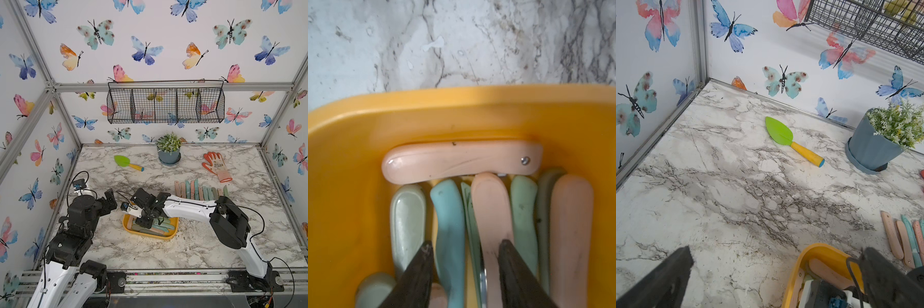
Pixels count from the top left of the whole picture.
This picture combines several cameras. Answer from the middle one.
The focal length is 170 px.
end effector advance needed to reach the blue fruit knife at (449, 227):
0.5 inches.
